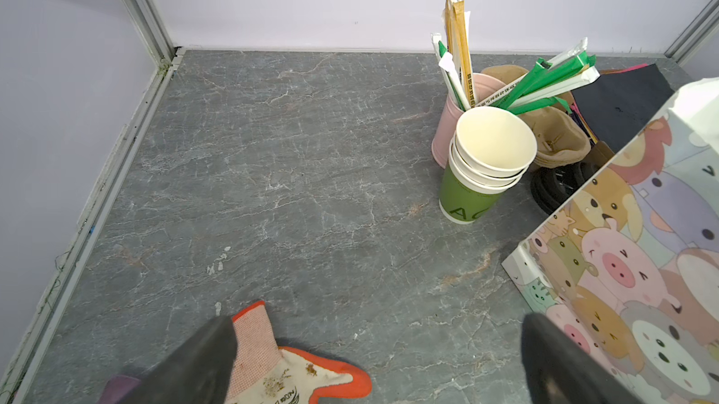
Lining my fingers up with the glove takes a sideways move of 9cm to the left.
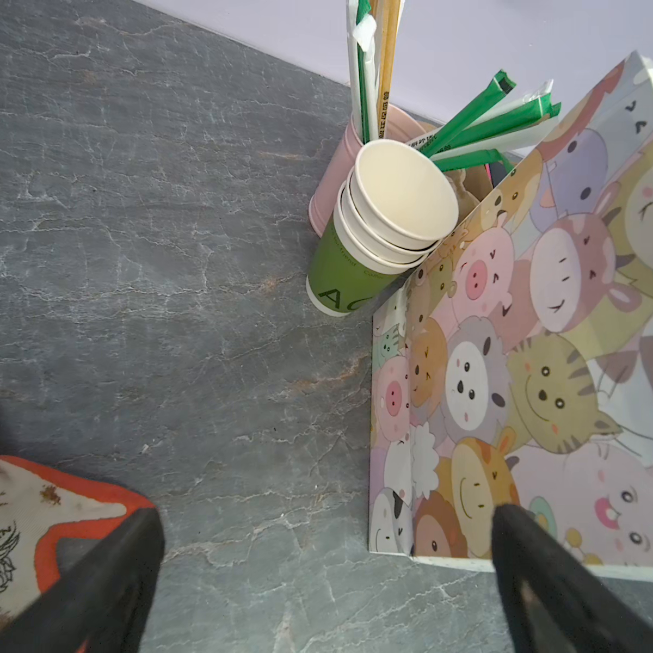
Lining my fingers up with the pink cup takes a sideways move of 9cm to the right.
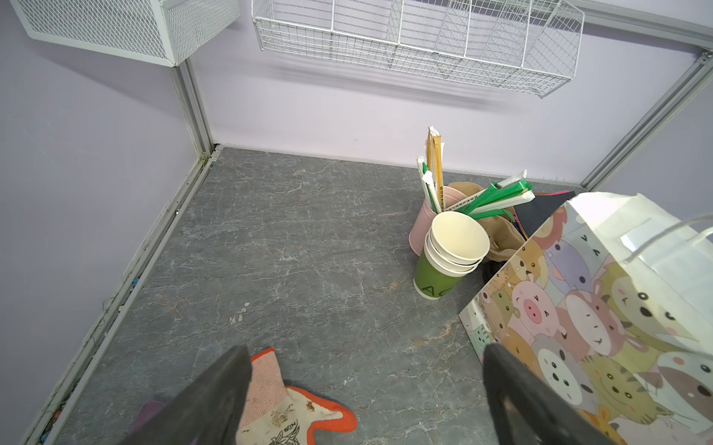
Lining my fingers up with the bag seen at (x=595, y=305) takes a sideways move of 21cm to the right.
